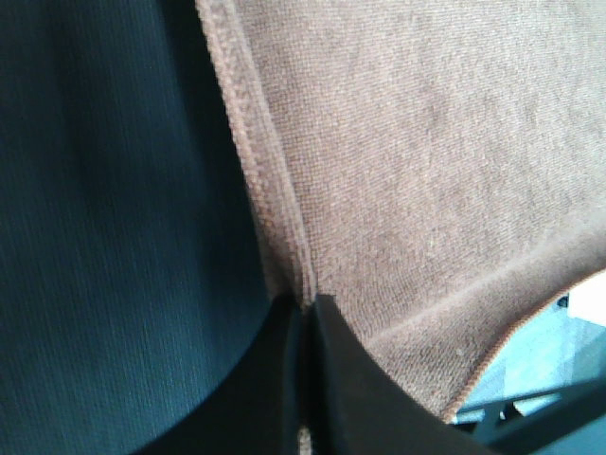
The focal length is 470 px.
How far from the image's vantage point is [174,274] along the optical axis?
15.2 cm

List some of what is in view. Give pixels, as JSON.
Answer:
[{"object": "hem", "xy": [275, 208]}]

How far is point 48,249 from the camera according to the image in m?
0.133

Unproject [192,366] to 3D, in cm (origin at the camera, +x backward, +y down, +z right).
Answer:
(-16.1, 5.4, -3.7)

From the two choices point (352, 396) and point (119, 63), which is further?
point (119, 63)

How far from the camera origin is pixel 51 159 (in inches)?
5.07

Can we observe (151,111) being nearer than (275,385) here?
No

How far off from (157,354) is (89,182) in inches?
2.34

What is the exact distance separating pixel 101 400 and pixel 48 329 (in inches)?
1.14

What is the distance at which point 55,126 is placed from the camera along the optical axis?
0.128 m

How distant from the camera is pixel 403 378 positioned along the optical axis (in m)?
0.167

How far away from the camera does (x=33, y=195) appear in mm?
128

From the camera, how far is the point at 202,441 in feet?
0.201

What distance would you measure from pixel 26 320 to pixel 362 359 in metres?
0.097

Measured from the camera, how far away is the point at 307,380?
0.105m

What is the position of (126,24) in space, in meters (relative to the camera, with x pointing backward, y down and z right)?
(-0.132, -0.051, -0.049)

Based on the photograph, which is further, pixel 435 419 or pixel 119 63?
pixel 119 63

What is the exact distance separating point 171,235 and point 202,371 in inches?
1.97
